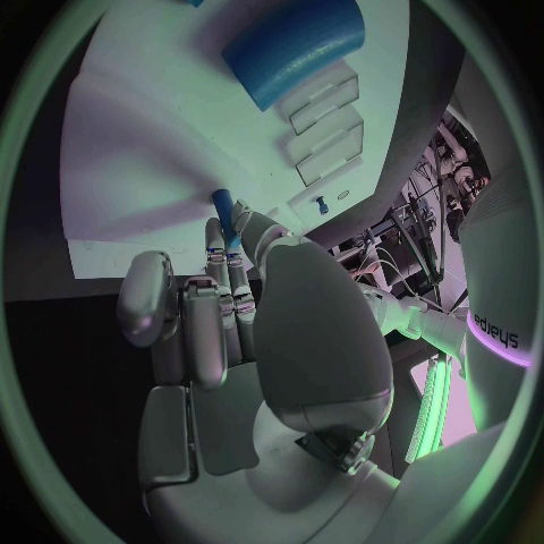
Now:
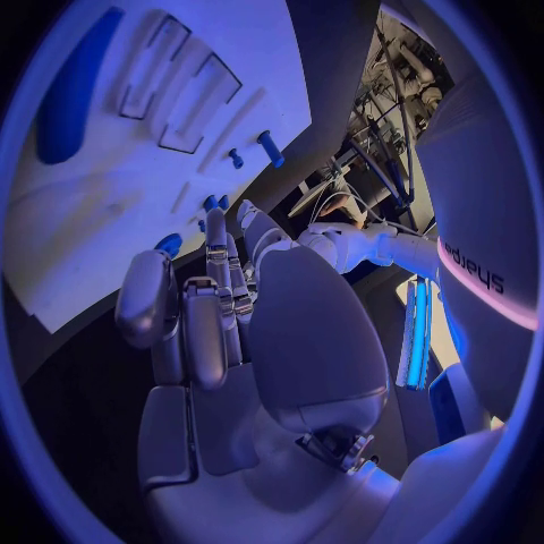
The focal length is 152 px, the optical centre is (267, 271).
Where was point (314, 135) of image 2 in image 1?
[369, 204]
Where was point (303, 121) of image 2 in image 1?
[368, 191]
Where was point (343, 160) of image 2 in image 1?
[378, 231]
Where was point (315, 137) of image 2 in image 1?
[369, 206]
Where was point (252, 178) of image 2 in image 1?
[315, 227]
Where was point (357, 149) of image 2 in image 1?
[396, 222]
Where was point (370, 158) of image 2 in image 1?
[406, 232]
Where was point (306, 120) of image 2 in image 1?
[371, 191]
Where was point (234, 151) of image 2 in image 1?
[321, 198]
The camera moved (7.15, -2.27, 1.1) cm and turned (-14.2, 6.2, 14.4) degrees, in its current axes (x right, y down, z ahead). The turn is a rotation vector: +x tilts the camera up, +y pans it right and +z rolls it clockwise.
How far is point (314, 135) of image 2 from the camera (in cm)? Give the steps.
Same point in image 1: (369, 204)
Lens distortion: too large to triangulate
Depth by eye ≈ 29.6 cm
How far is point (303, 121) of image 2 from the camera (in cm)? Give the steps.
Same point in image 1: (368, 191)
Lens distortion: too large to triangulate
Depth by eye ≈ 21.7 cm
